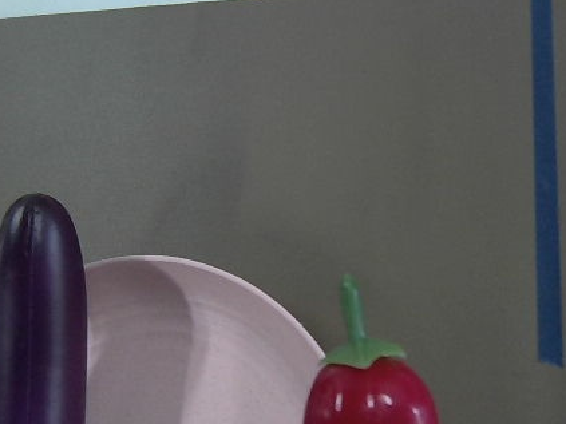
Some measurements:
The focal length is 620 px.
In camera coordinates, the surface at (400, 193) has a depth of 30 centimeters.
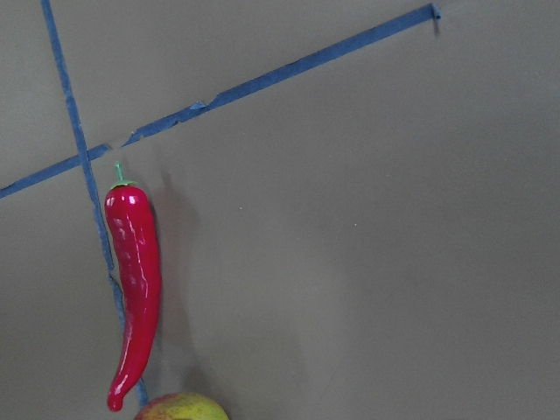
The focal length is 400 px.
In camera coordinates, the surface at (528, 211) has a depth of 26 centimeters.
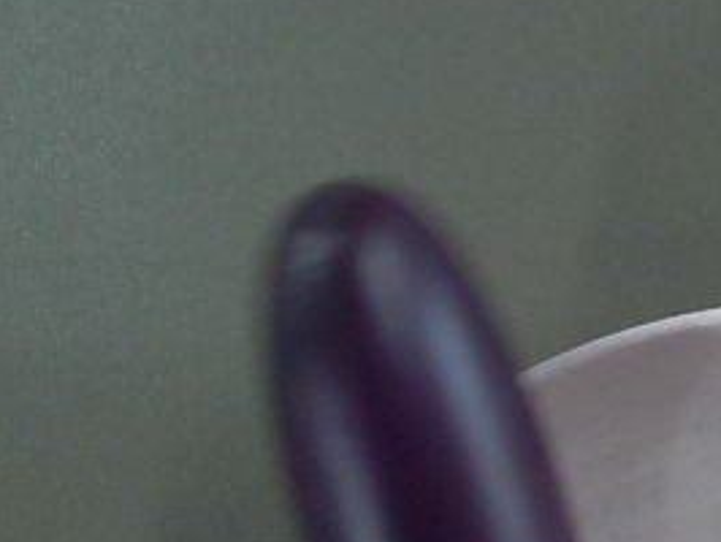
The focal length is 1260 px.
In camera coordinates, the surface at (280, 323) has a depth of 26 centimeters.
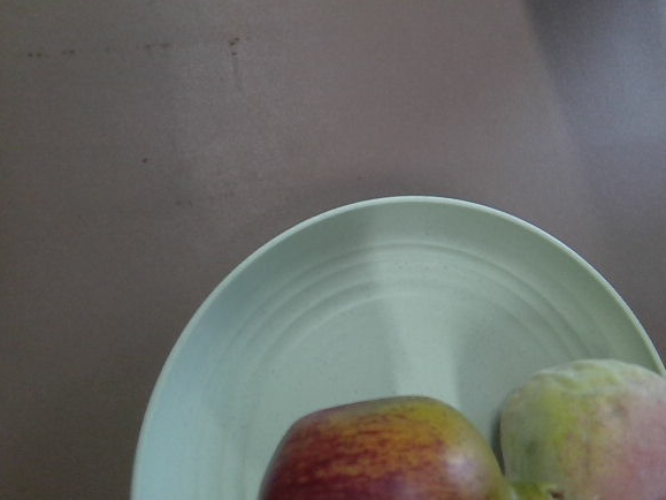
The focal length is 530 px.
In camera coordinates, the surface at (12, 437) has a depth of 21 centimeters.
